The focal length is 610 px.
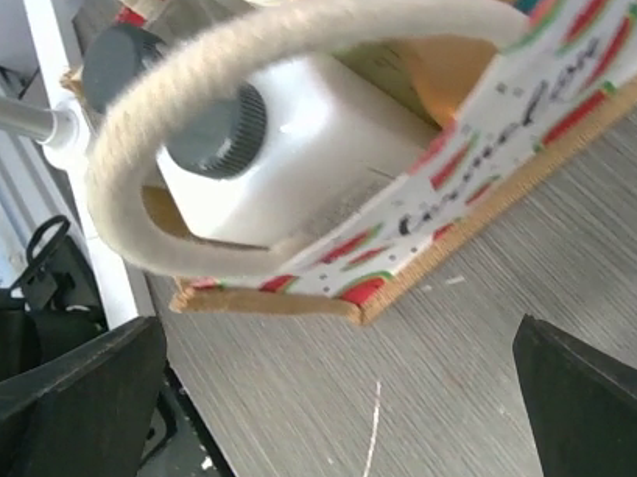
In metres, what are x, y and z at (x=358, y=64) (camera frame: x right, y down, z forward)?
(0.017, -0.070, 0.250)

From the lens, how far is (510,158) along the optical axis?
0.938 ft

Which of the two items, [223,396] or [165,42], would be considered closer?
[165,42]

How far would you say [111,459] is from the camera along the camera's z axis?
0.119m

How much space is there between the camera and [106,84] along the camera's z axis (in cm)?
23.1

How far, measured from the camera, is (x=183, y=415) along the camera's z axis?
43.4cm

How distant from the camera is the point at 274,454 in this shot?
391 millimetres

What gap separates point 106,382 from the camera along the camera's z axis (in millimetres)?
118

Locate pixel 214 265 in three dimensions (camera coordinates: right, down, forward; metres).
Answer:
(-0.032, 0.009, 0.193)

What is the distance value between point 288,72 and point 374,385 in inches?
8.35

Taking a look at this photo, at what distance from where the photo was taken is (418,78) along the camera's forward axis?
247 millimetres

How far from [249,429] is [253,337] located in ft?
0.199

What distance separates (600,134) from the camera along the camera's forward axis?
304mm

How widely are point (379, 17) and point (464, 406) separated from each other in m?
0.257

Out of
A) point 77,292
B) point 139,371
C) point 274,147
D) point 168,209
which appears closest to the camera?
point 139,371

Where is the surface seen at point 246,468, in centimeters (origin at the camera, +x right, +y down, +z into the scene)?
(-4.7, 15.2, 40.1)

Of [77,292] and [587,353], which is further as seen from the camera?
[77,292]

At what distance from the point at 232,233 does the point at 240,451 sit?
229mm

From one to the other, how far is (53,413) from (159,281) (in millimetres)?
370

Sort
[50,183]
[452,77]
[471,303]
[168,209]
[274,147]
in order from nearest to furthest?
[274,147] → [452,77] → [168,209] → [471,303] → [50,183]

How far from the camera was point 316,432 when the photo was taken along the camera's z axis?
37.6 cm

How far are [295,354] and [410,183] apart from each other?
21.1cm

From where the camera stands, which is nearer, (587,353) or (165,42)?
(587,353)
